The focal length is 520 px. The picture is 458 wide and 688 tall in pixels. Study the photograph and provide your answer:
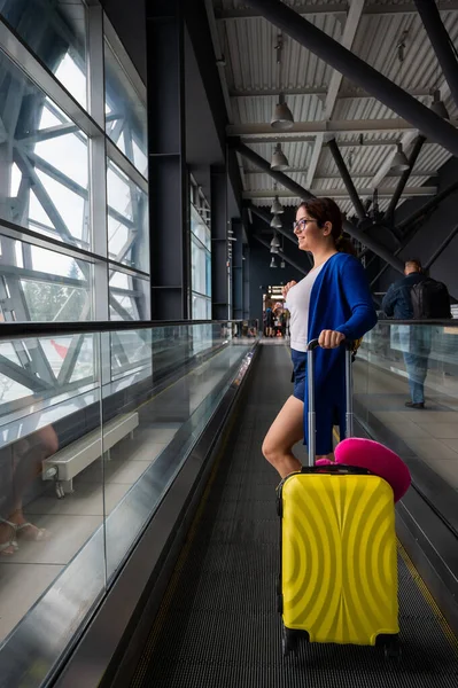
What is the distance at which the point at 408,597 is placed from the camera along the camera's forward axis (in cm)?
249

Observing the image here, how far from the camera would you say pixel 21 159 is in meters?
9.49

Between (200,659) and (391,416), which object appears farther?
(391,416)

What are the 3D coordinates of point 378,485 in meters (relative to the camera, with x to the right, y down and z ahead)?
(0.55, 0.52, 1.92)

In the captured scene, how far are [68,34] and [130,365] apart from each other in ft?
27.7

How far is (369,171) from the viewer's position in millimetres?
23250

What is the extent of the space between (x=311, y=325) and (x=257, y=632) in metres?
1.37

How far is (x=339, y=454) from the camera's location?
6.69 feet

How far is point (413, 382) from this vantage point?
4.45 m

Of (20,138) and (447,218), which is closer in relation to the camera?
(20,138)

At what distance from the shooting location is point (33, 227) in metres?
9.88

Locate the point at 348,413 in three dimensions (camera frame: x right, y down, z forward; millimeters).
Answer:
(540, 314, 2371)

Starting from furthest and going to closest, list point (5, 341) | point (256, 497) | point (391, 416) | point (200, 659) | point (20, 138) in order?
point (20, 138) > point (391, 416) > point (256, 497) > point (200, 659) > point (5, 341)

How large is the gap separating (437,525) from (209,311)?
910 inches

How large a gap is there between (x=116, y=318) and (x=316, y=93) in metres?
8.02

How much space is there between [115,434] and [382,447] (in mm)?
1354

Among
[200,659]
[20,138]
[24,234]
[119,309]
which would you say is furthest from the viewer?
[119,309]

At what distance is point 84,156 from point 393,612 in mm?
9376

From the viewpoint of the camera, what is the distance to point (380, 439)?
4.92 m

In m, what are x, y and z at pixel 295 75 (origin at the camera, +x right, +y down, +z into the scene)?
(1.70, -6.86, 13.34)

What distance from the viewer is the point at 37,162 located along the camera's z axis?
32.2ft

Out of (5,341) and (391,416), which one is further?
(391,416)

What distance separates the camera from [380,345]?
565 centimetres
